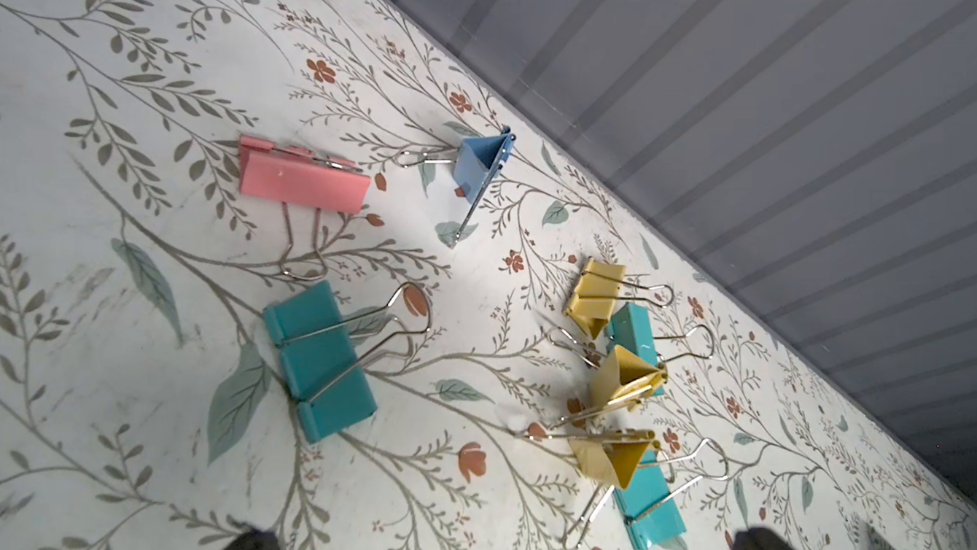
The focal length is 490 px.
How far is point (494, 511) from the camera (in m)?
0.21
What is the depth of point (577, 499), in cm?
24.2
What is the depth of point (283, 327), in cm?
18.4
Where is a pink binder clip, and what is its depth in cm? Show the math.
Location: (288, 174)
Edges: (296, 202), (307, 149)
Apparent span = √((307 - 296)² + (202 - 149)²) = 54 px
Actual span ≈ 2.2 cm
Depth = focal length · actual span / apparent span = 490 · 2.2 / 54 = 20.0 cm
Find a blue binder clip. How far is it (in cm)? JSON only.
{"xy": [321, 365], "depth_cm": 18.1}
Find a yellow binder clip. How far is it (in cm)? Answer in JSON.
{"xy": [594, 296], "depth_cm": 29.8}
